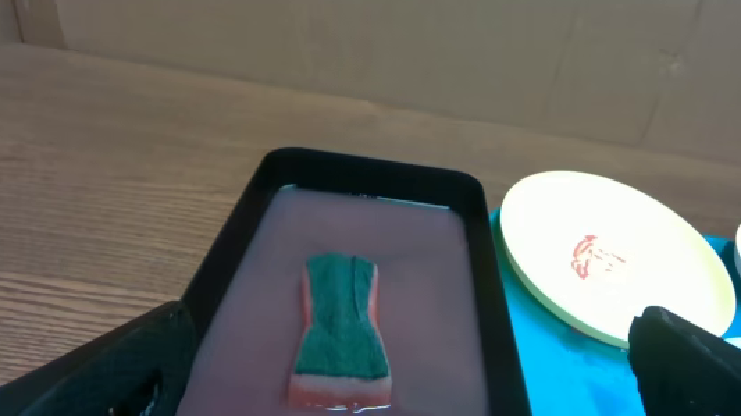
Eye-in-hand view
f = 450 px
| remaining TCP advance to the yellow-green plate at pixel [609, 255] | 23.3 centimeters. |
| the dark green cloth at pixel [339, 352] distance (gripper tips) | 16.7 centimeters. |
| L/R of the yellow-green plate w.r.t. gripper | Right. |
